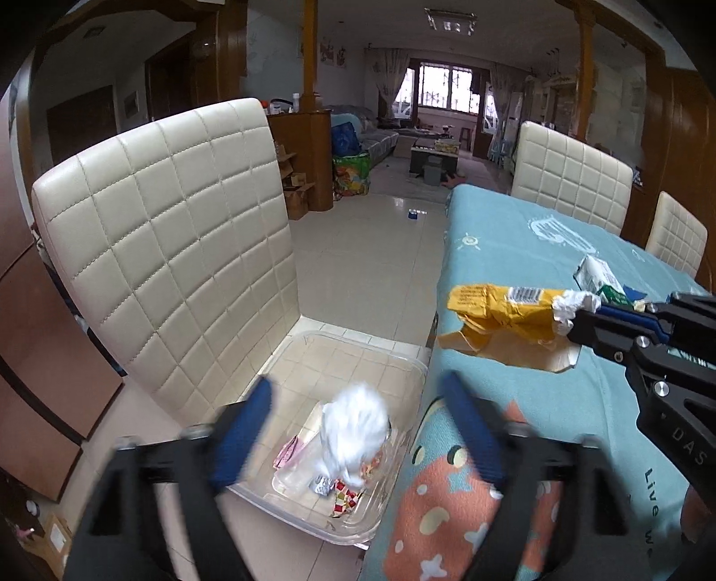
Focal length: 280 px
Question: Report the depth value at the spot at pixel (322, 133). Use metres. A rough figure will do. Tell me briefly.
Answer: Around 1.8 m.

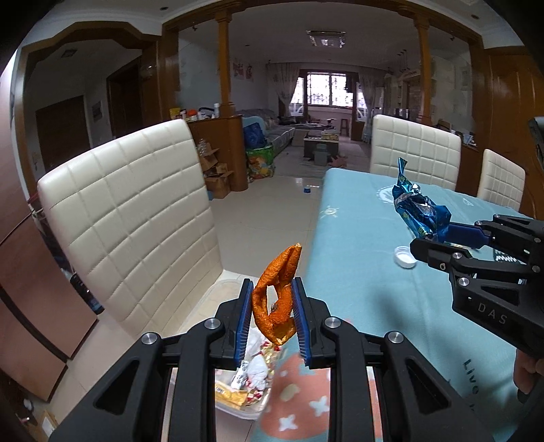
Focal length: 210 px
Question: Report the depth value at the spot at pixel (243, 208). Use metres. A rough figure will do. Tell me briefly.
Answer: Around 2.0 m.

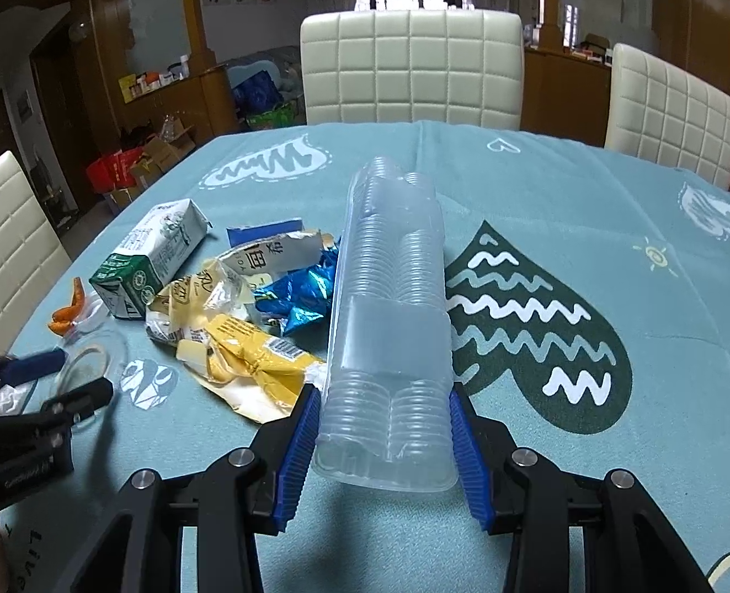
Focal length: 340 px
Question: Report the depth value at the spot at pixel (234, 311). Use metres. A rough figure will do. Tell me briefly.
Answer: Around 0.2 m.

